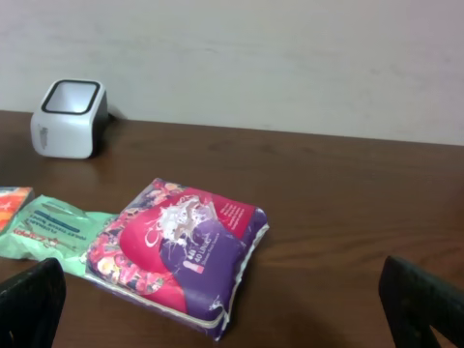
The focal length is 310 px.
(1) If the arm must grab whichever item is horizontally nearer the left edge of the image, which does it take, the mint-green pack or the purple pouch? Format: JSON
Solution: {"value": "the mint-green pack"}
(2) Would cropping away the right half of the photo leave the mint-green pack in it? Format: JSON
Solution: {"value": "yes"}
